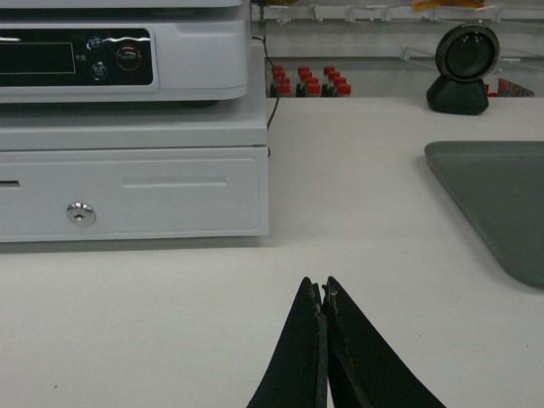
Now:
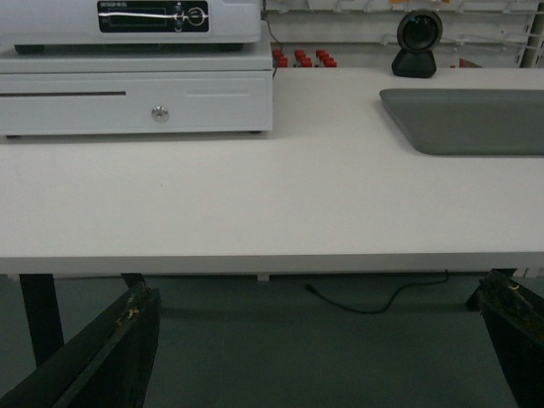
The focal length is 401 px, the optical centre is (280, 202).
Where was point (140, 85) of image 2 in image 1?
[42, 171]
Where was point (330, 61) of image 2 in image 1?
[342, 84]
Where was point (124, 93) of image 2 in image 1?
[17, 183]
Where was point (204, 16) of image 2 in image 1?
[144, 56]
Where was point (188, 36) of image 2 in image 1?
[116, 90]
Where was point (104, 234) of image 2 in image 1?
out of view
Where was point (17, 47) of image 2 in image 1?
out of view
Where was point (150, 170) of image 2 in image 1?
[48, 334]
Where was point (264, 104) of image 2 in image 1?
[254, 197]
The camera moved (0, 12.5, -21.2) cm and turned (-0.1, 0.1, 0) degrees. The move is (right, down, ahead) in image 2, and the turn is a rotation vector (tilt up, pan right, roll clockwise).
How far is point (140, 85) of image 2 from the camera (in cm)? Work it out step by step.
Match in image 1: (42, 171)
Lens distortion: small
With the camera's turn undone = (42, 171) rotated by (0.1, -0.1, 0) degrees = (41, 170)
Parallax in x = 41 - 140 = -99 px
Pixels from centre = 41 - 280 = -239 px
Depth = (focal length × move right - pixels from centre × move ahead) / parallax = (401 × 0 - (-239) × (-21.2)) / (-99) = (0 - 5066.8) / (-99) = -5066.8 / (-99) = 51.2 cm
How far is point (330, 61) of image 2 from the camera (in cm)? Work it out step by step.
Match in image 1: (342, 84)
Lens distortion: small
With the camera's turn undone = (342, 84) rotated by (0.1, -0.1, 0) degrees = (341, 83)
Parallax in y = 83 - 61 = 22 px
Pixels from centre = 83 - 202 = -119 px
Depth = (focal length × move down - pixels from centre × move ahead) / parallax = (401 × 12.5 - (-119) × (-21.2)) / 22 = (5012.5 - 2522.8) / 22 = 2489.7 / 22 = 113.2 cm
